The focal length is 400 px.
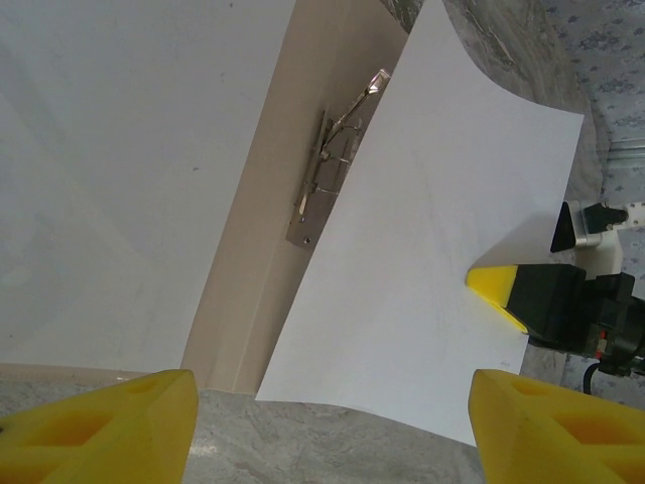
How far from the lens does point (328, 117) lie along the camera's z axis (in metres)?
0.286

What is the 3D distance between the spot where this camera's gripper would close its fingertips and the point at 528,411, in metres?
0.042

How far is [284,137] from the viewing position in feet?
0.867

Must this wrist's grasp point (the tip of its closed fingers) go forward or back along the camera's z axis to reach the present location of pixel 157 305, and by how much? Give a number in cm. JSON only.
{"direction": "forward", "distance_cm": 12.8}

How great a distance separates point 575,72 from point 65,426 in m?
0.752

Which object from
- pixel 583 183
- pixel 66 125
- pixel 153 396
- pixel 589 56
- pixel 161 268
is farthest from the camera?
pixel 583 183

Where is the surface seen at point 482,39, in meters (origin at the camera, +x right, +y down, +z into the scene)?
(0.166, -0.218, 0.421)

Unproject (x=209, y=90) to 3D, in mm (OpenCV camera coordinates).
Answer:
(-69, -88, 228)

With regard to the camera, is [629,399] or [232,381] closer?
[232,381]

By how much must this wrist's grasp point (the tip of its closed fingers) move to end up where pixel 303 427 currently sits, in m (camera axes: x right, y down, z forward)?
(-0.020, 0.107, 0.211)

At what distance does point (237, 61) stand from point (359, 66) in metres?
0.106

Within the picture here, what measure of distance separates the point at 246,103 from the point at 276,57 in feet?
0.128

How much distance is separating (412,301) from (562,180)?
0.171 metres

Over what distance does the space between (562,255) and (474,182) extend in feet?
0.379

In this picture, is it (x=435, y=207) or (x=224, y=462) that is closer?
(x=224, y=462)

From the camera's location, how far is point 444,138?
308 millimetres

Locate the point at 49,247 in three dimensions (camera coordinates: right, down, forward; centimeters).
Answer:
(-13.1, 0.2, 18.5)

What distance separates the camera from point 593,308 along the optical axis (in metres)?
0.285

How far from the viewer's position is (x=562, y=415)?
68 mm

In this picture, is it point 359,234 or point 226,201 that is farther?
point 359,234

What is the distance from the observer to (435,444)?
0.434m

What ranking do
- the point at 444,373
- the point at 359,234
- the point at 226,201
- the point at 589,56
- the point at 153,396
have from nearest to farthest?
the point at 153,396, the point at 226,201, the point at 359,234, the point at 444,373, the point at 589,56

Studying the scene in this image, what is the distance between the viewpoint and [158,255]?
0.716 ft

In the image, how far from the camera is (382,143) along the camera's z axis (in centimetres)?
29.0

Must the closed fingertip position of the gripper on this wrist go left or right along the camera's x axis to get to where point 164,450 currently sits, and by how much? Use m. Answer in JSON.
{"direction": "left", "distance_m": 0.033}

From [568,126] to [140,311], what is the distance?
36.5 cm

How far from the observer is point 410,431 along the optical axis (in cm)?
40.0
